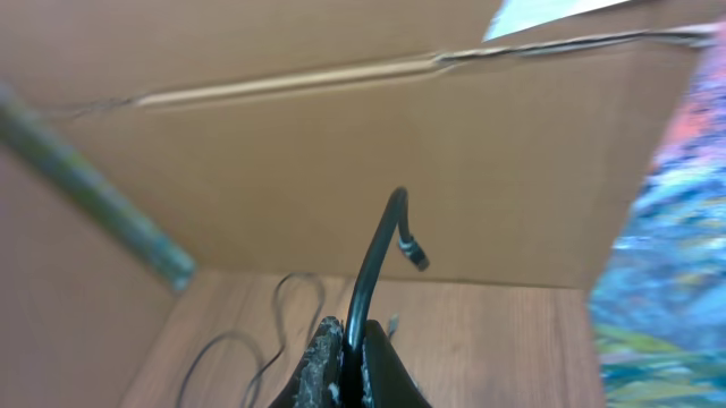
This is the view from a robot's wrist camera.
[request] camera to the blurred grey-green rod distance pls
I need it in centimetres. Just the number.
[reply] 65.1
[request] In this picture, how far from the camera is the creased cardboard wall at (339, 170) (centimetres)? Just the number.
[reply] 49.5
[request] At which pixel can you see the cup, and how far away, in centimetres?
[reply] not found
